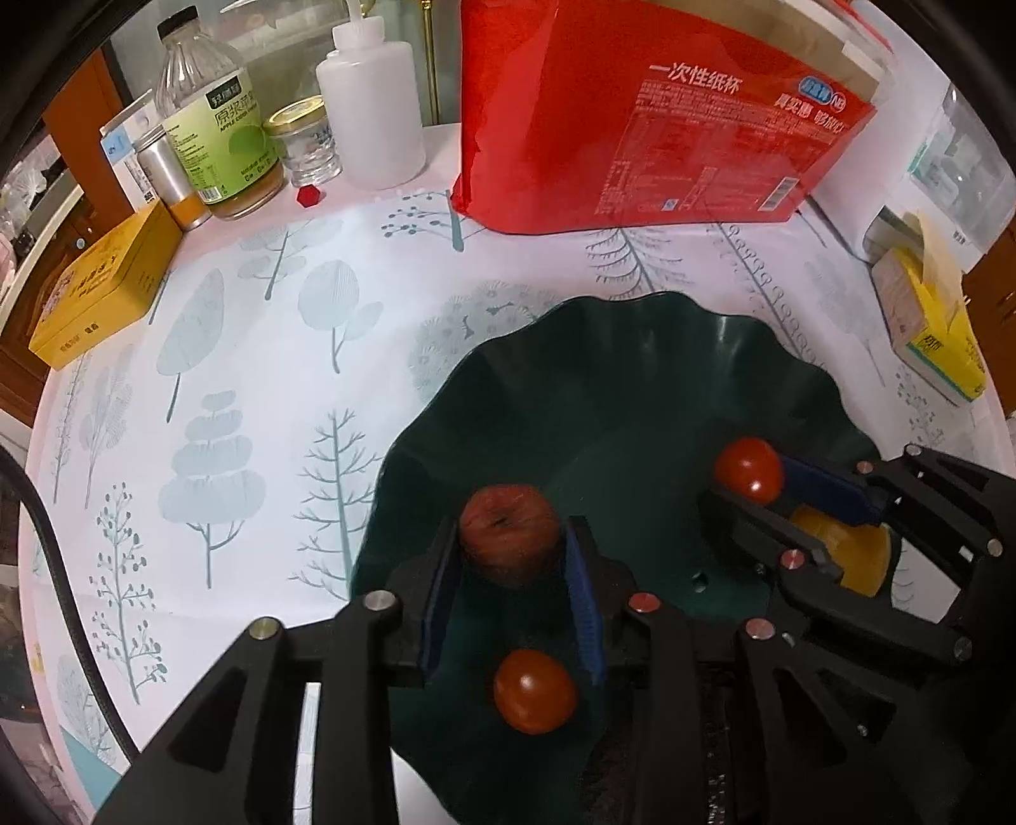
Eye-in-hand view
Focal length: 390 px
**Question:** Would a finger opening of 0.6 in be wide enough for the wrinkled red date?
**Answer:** no

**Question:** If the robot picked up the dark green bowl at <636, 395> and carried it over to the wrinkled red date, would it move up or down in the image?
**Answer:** down

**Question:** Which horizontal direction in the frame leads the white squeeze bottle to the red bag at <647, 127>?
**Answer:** right

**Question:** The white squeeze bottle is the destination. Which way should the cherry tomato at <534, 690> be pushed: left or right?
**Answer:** left

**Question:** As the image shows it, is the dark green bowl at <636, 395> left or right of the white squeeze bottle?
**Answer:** right

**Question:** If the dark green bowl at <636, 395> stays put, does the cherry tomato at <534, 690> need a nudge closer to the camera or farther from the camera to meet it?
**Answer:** farther

